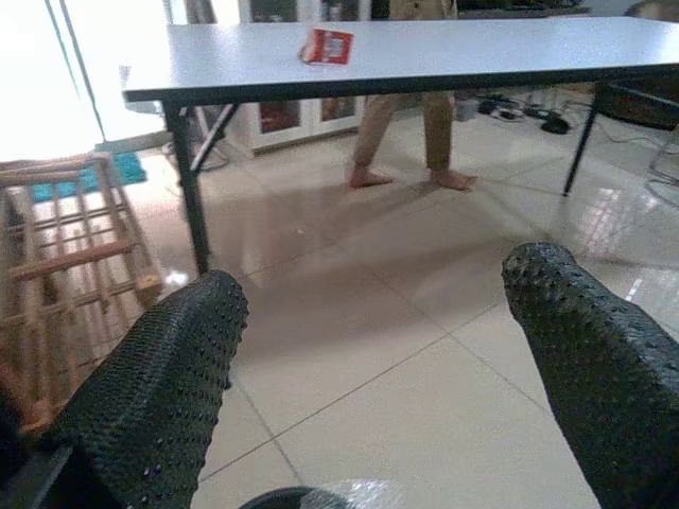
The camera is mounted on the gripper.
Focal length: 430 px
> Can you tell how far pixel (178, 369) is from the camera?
6.6 cm
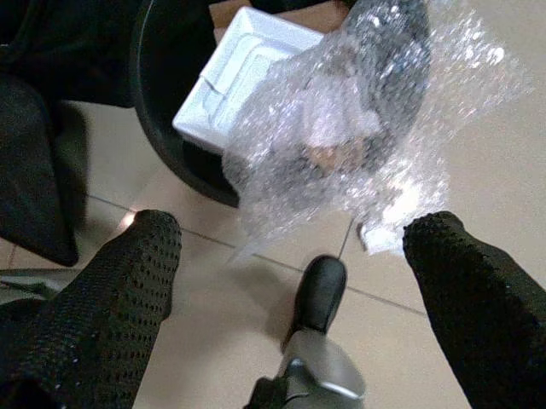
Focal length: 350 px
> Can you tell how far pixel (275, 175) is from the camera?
24.4 cm
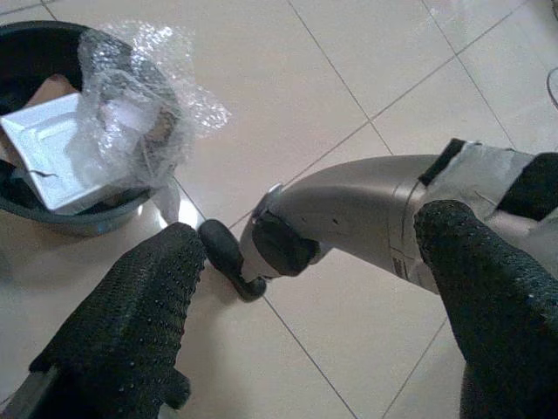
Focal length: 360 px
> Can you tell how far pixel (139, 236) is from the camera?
62.3 cm
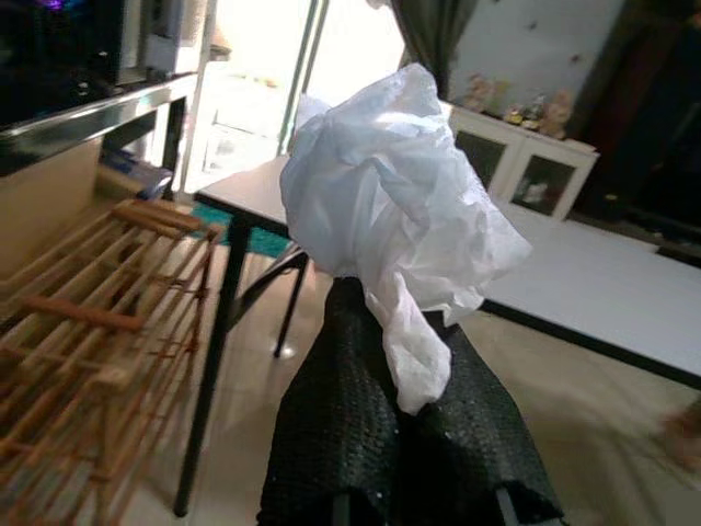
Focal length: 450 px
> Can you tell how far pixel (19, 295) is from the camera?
63.2 cm
